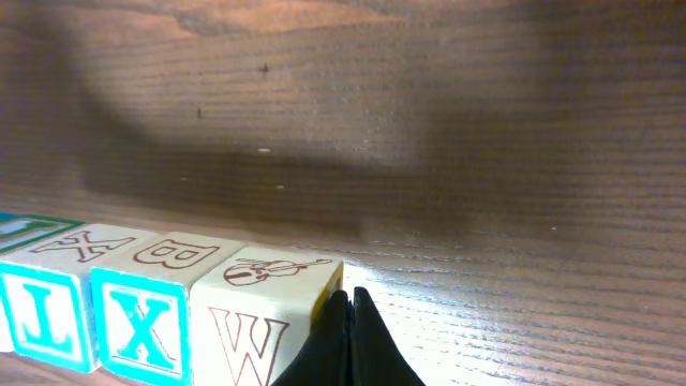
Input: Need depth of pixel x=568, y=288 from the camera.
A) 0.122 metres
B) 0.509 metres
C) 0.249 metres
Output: A
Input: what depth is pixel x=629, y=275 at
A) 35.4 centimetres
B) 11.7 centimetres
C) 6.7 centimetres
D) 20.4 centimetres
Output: B
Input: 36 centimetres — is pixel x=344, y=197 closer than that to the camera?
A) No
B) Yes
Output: B
